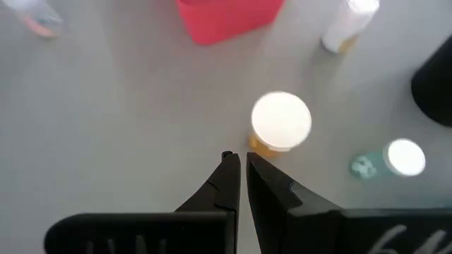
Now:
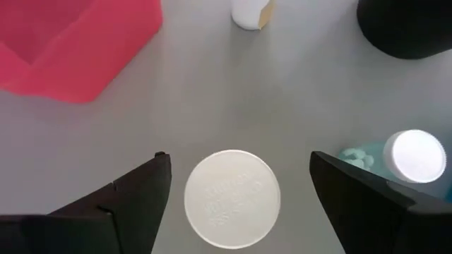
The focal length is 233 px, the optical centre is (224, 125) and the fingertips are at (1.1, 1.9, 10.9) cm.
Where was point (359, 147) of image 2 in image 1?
[366, 154]
